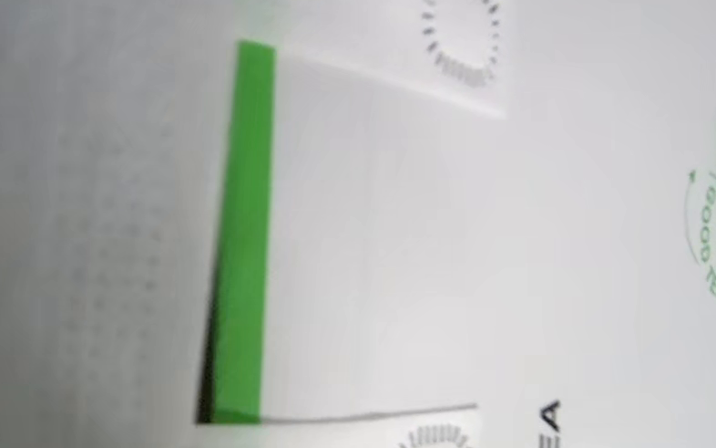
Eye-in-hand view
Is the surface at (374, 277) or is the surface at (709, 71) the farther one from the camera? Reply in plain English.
The surface at (709, 71) is further.
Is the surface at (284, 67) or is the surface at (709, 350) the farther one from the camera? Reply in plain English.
The surface at (709, 350) is further.
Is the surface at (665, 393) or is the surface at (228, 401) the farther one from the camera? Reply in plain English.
The surface at (665, 393) is further.
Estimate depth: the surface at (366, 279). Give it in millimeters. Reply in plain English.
113 mm, roughly.
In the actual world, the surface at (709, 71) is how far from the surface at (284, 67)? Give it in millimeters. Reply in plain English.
Just about 168 mm.
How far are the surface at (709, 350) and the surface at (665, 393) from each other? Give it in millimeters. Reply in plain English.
Estimated: 31 mm.
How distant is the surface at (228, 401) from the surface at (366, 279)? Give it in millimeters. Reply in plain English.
They're about 34 mm apart.
